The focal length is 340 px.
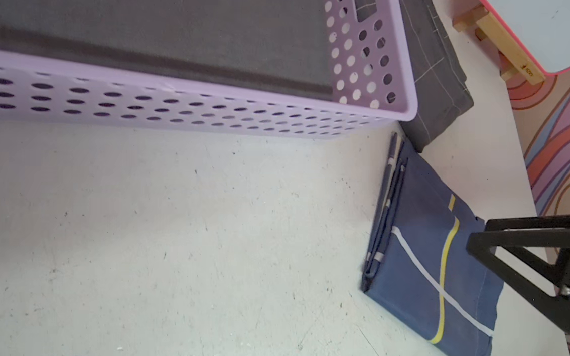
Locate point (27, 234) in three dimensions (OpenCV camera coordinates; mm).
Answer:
(-138, 28, 165)

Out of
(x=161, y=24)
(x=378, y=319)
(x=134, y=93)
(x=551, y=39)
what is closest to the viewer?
(x=134, y=93)

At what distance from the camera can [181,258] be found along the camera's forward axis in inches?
8.52

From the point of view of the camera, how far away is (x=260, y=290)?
0.25 metres

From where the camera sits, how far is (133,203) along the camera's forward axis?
8.01 inches

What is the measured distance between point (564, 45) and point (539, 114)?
0.14 metres

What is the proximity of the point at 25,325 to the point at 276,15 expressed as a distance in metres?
0.25

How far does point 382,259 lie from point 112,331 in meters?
0.24

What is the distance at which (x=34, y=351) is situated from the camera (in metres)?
0.16

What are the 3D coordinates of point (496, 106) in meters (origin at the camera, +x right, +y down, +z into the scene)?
(0.347, -0.110, 0.605)

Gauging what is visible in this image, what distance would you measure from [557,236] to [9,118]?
1.169 ft

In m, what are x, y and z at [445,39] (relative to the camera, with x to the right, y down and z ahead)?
(0.223, -0.183, 0.510)

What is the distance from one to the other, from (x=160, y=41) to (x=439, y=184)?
358mm

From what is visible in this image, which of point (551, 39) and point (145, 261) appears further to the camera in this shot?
point (551, 39)

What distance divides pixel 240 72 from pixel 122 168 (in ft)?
0.32

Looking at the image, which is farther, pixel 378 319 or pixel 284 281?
pixel 378 319

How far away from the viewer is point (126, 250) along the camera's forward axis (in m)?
0.20

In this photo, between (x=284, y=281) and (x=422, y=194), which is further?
(x=422, y=194)

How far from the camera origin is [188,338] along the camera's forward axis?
20.9 centimetres

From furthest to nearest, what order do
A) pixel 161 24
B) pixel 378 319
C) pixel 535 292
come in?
pixel 378 319 > pixel 535 292 > pixel 161 24

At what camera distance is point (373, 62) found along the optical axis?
29.2 centimetres

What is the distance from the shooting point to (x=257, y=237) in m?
0.26

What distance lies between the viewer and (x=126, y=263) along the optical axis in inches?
7.63
